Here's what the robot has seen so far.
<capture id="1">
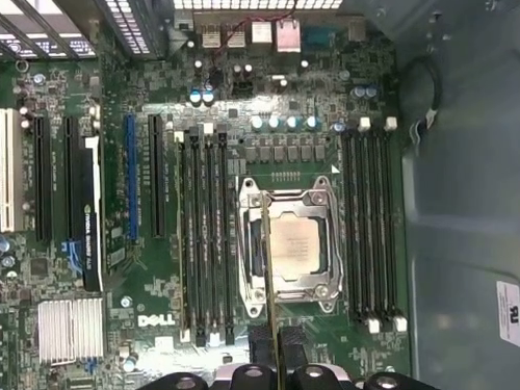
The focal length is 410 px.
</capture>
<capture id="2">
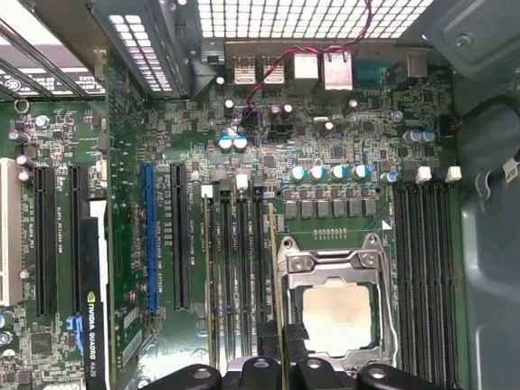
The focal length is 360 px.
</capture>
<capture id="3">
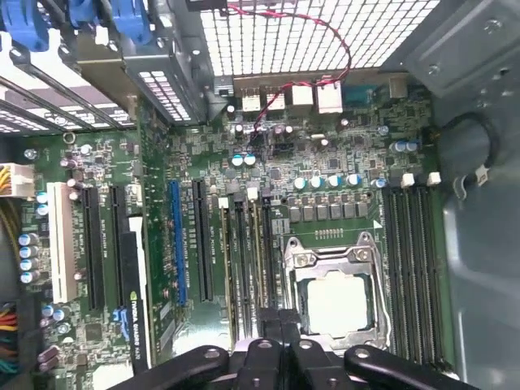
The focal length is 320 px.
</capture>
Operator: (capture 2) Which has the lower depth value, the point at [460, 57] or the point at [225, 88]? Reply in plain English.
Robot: From the camera's viewpoint, the closer of the point at [460, 57] and the point at [225, 88] is the point at [460, 57].
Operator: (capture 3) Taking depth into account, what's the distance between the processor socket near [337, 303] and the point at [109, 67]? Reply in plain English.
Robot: A string stretched from the processor socket near [337, 303] to the point at [109, 67] would measure 20.7 centimeters.
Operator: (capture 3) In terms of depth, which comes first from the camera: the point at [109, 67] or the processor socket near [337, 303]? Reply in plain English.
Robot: Of the point at [109, 67] and the processor socket near [337, 303], the shallower in depth is the point at [109, 67].
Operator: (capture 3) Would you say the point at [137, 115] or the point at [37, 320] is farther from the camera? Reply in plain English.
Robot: Of the point at [137, 115] and the point at [37, 320], the one with the larger depth is the point at [37, 320].
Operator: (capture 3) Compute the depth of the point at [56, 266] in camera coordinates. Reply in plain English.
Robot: From where the picture was taken, the point at [56, 266] is about 22.3 centimeters away.
